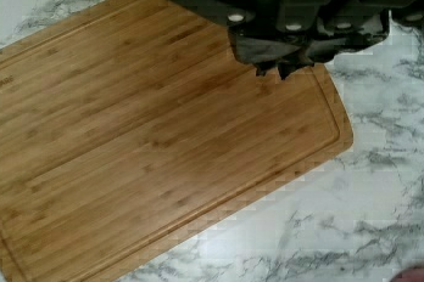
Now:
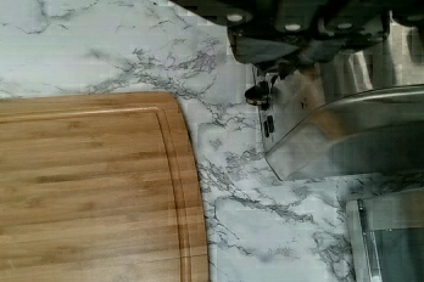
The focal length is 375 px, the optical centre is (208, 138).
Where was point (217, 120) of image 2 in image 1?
out of view
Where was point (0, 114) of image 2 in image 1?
[115, 9]
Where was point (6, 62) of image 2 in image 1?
out of view
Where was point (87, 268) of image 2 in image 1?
[234, 85]
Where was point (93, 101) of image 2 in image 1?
out of view
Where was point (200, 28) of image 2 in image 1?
out of view
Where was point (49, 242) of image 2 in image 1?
[199, 79]
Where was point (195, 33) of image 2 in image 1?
out of view
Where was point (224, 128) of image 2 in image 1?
out of view
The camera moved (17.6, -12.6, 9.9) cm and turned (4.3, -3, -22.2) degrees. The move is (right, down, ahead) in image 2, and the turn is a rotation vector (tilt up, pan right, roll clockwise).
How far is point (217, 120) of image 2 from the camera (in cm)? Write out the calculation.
Same point in image 1: out of view, so can't triangulate
Depth by eye ≈ 40.4 cm
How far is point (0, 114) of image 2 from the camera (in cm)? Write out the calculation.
Same point in image 1: (115, 9)
Lens distortion: small
With the camera's turn undone = (115, 9) rotated by (-4.3, 3, 22.2) degrees = (185, 19)
Disparity in x = 185 - 0 = 185 px
Pixels from centre = 185 - 208 = -23 px
Depth = (focal length · move right - pixels from centre · move ahead) / disparity = (375 · 17.6 - (-23) · 9.9) / 185 = (6600 - (-227.7)) / 185 = 6827.7 / 185 = 36.9 cm
